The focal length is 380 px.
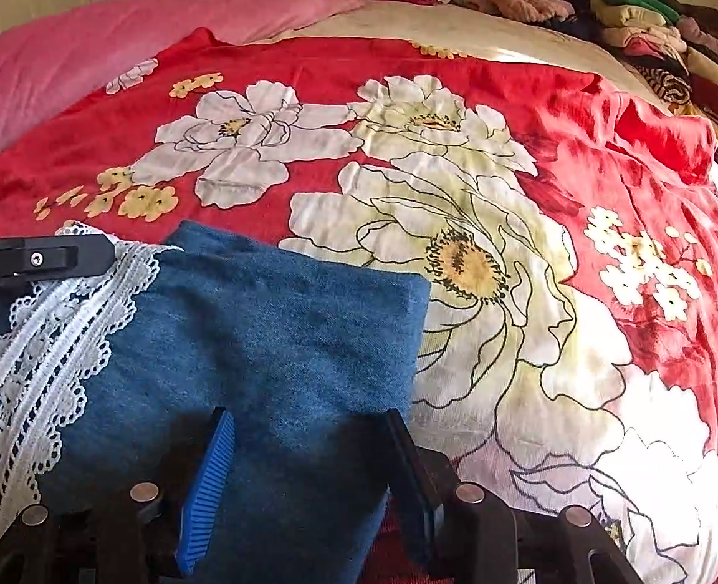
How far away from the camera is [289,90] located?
29.3 centimetres

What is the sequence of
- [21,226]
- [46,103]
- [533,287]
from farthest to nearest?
[46,103], [21,226], [533,287]

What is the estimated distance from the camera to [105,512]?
2.14 inches

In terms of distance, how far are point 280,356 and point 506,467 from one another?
3.22 inches

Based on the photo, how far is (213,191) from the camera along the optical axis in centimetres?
20.0

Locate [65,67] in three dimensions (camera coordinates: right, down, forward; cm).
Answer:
(-39.3, -33.7, 35.1)

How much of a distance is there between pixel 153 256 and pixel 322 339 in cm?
7.9

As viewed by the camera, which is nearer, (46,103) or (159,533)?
(159,533)

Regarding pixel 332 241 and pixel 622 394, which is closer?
pixel 622 394

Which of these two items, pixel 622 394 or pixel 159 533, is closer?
pixel 159 533

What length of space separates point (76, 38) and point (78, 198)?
39.7 centimetres

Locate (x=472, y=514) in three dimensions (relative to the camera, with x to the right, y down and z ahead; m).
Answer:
(0.025, 0.045, 0.067)

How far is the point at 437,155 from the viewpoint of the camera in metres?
0.237

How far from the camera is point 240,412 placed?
10.7cm

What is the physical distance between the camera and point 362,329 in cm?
12.6

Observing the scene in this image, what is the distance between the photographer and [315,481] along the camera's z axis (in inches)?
3.78

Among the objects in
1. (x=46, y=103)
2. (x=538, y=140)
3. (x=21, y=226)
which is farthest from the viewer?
(x=46, y=103)

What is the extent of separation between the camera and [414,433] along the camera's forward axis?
0.116m

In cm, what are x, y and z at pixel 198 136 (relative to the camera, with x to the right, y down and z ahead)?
(-11.4, -11.8, 24.9)

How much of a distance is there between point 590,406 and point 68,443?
0.188m

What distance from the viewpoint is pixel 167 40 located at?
0.450m

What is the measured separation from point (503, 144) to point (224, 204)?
0.207 m

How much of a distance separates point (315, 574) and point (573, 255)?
0.642 feet
